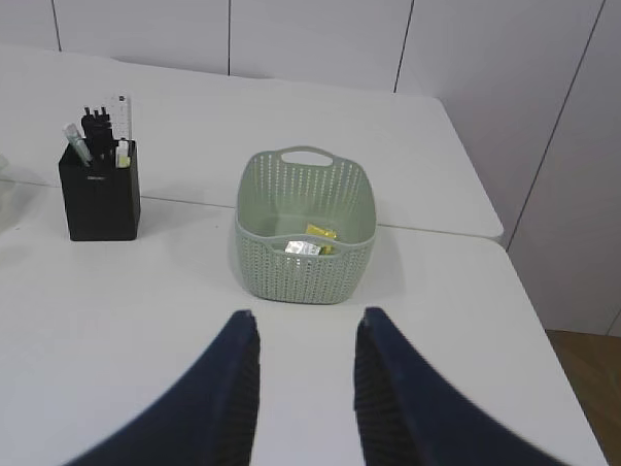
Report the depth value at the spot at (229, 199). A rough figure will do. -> From the viewpoint of this photo, the spot at (229, 199) is 72 cm away.
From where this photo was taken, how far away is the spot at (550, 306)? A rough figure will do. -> The distance from the camera to the spot at (550, 306) is 154 cm.
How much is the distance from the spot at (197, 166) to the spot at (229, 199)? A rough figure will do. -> The distance from the spot at (197, 166) to the spot at (229, 199) is 11 cm.
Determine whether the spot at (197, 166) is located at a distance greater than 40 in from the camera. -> nope
